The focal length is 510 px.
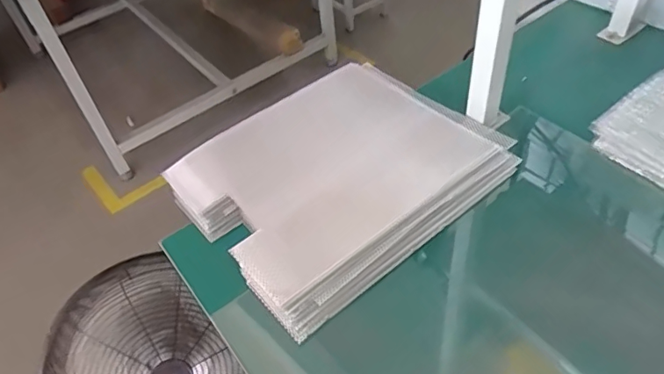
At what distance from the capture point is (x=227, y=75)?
1.79 meters

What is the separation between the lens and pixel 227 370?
100.1cm

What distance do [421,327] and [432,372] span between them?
88mm

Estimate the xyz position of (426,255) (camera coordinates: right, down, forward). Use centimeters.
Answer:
(18.8, 13.5, 102.0)

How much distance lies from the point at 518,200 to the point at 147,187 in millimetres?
1186

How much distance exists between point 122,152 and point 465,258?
1184 millimetres

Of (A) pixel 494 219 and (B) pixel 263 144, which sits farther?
(A) pixel 494 219

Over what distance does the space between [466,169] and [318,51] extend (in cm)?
141.2

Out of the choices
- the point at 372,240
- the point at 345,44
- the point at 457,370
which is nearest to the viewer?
the point at 372,240

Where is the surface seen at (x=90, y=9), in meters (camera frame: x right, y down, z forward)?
(-1.015, -0.749, 2.159)

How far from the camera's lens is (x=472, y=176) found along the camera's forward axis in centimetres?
60.8

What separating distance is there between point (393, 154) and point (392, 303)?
1.563ft

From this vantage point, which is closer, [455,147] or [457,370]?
[455,147]

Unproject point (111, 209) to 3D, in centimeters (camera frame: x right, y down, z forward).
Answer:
(-71.1, 7.2, 165.0)

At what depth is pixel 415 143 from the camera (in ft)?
2.13

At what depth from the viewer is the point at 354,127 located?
0.68 m

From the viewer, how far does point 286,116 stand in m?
0.70

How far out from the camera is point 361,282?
0.54 meters

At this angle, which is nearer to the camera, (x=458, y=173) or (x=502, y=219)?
(x=458, y=173)

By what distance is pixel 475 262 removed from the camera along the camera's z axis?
1013mm

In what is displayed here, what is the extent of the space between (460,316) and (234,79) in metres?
1.17

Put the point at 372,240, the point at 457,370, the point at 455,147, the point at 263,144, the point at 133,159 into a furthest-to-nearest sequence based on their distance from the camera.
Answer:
1. the point at 133,159
2. the point at 457,370
3. the point at 263,144
4. the point at 455,147
5. the point at 372,240

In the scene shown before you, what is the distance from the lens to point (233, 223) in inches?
24.48
